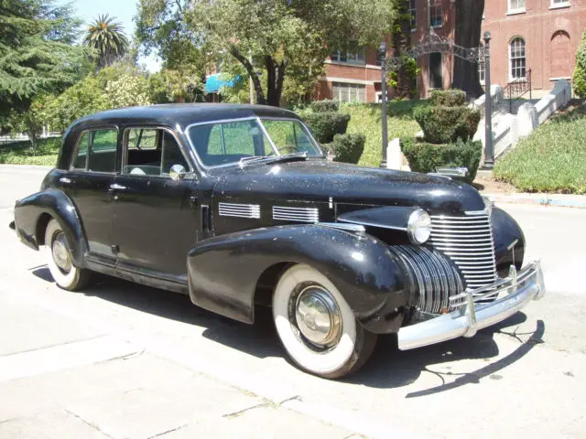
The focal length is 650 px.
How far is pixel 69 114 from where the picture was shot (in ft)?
129

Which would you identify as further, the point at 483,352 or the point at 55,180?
the point at 55,180

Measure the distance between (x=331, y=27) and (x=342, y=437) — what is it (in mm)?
26403

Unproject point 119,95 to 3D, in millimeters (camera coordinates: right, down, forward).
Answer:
(-12675, -9063, 47625)

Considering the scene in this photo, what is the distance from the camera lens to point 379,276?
4.08 m

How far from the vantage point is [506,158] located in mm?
18875

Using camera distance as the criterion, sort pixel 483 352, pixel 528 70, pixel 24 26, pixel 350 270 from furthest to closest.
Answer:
pixel 24 26 → pixel 528 70 → pixel 483 352 → pixel 350 270

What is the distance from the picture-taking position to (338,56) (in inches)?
1811

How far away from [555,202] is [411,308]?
1127cm

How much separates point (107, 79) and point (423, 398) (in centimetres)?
5619

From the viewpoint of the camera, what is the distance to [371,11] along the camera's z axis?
1103 inches

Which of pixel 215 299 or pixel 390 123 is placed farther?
pixel 390 123

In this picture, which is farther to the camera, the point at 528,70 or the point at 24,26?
the point at 24,26

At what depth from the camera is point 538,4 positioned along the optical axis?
38.9 metres

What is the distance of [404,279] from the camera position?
4.16 meters

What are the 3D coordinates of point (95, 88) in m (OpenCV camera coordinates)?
(-13.16, -8.76, 43.47)

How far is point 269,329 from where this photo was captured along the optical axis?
567 cm

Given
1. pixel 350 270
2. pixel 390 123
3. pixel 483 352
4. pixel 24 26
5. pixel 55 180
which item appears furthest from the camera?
pixel 24 26

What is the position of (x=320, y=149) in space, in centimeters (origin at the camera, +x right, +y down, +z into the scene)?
(28, -69, 643)

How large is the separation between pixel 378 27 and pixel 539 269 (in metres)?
25.7

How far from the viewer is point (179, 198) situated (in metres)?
5.58

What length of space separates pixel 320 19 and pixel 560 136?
1215 centimetres

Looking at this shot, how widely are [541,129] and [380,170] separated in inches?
690
